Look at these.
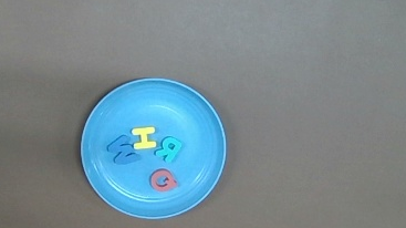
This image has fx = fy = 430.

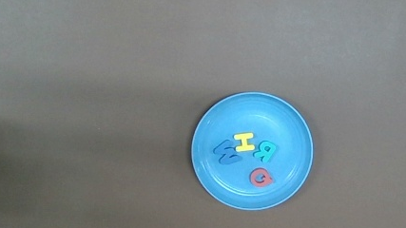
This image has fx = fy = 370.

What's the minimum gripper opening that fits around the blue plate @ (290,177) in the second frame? 7.8 inches
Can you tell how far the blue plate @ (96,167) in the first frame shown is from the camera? 23.5 inches
